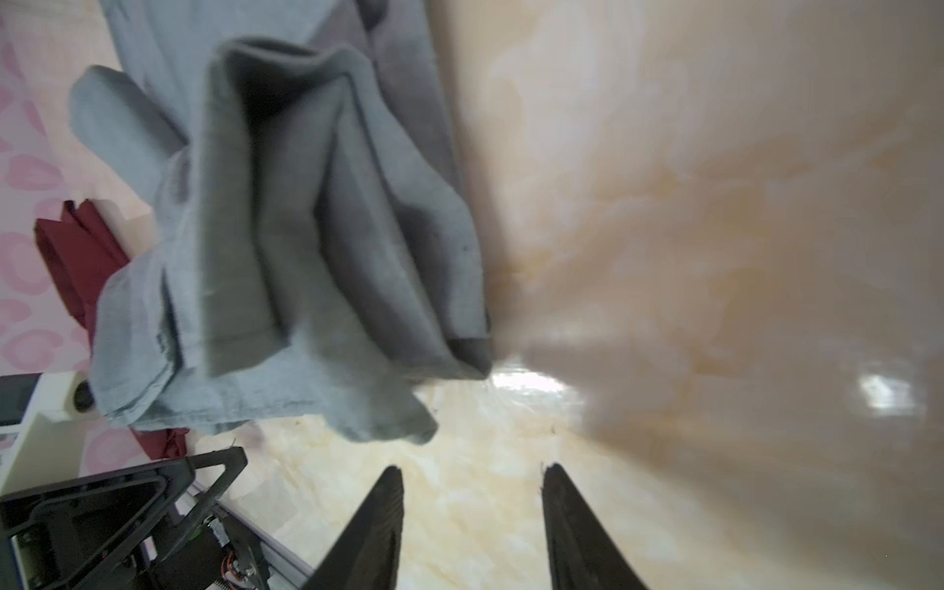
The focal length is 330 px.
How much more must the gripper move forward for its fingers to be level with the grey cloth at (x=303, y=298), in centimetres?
1.3 centimetres
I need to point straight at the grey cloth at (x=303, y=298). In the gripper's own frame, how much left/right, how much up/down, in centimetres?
left: 4.1 centimetres / up: 4.9 centimetres
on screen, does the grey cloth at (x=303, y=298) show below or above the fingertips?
above
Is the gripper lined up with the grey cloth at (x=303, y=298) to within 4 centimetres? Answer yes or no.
no
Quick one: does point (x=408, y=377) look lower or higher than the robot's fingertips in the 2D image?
higher
